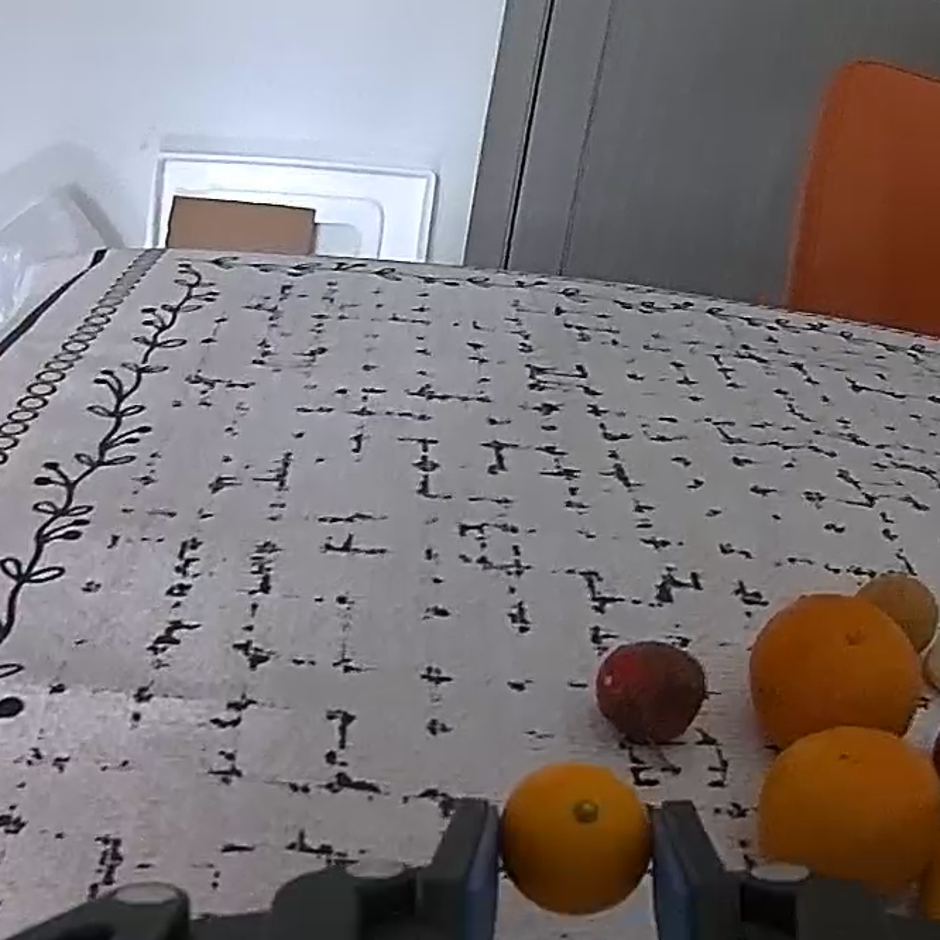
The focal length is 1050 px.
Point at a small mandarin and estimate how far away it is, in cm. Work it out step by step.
Position in the image: (576, 836)
Edge pixels: (576, 762), (576, 916)
Apparent size = 916 - 762 = 154 px
Real size ≈ 2.2 cm
Depth = focal length · real size / apparent size = 1050 · 2.2 / 154 = 15.0 cm
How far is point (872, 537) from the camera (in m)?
0.34
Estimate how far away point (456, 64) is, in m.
1.54
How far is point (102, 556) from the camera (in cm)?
25.9
